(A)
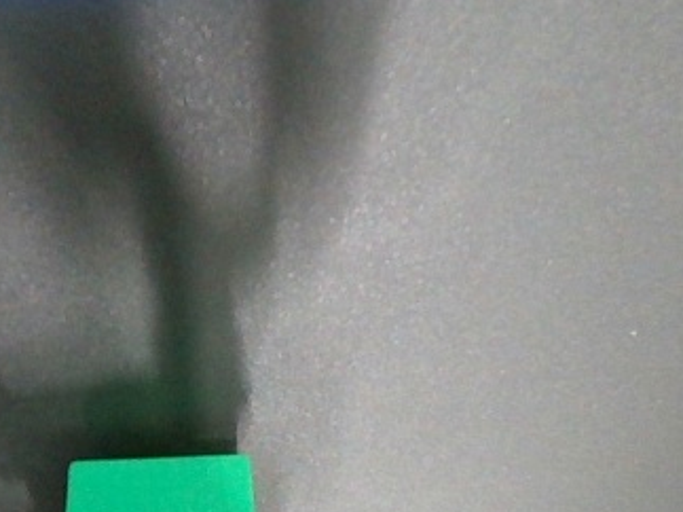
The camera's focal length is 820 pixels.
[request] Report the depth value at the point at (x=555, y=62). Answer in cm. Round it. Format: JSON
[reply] {"answer_cm": 12}
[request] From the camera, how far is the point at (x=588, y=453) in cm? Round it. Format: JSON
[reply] {"answer_cm": 19}
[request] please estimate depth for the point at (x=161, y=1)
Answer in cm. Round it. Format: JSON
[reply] {"answer_cm": 10}
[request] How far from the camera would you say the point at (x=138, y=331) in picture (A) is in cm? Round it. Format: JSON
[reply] {"answer_cm": 14}
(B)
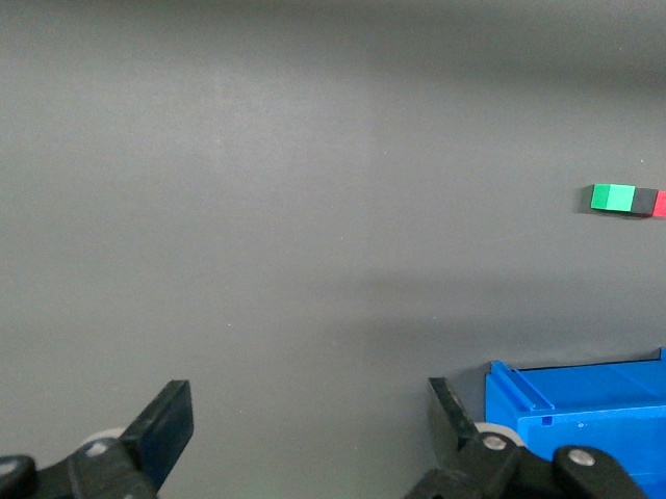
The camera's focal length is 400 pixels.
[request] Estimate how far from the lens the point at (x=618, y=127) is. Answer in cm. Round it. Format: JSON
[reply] {"answer_cm": 57}
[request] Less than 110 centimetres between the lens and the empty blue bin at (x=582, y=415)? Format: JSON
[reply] {"answer": true}
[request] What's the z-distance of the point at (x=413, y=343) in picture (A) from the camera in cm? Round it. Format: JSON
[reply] {"answer_cm": 16}
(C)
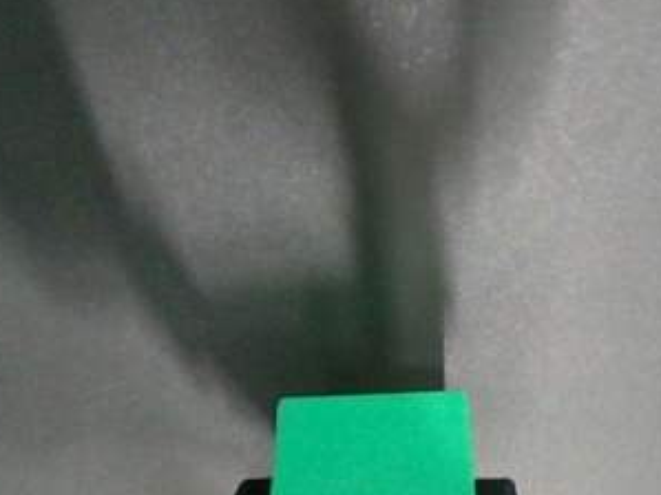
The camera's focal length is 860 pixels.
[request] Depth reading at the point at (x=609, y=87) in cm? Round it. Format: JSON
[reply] {"answer_cm": 13}
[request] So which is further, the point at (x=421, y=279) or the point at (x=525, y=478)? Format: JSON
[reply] {"answer": "point at (x=525, y=478)"}
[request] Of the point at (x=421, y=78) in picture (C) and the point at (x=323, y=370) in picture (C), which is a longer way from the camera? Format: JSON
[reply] {"answer": "point at (x=323, y=370) in picture (C)"}
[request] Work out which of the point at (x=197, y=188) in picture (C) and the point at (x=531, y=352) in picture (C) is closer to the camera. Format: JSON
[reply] {"answer": "point at (x=197, y=188) in picture (C)"}
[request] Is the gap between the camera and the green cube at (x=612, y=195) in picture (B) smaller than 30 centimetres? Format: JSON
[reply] {"answer": false}
